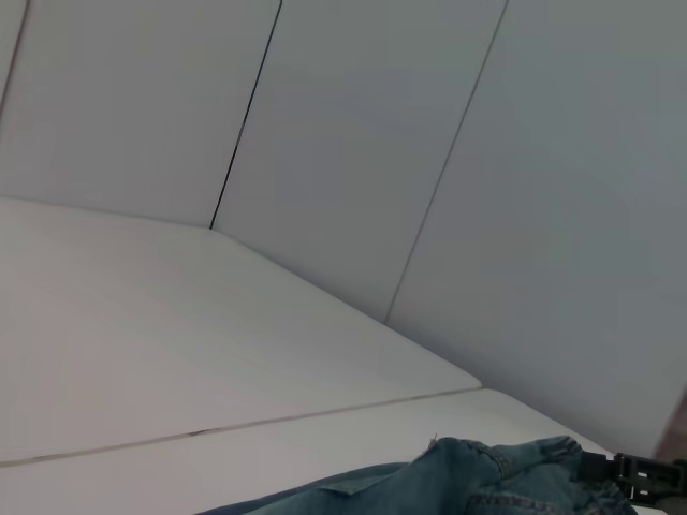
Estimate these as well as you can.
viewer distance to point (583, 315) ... 81.2 cm
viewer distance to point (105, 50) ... 91.9 cm
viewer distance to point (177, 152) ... 105.9 cm
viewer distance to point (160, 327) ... 62.7 cm
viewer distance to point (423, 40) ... 96.1 cm
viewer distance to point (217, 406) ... 51.1 cm
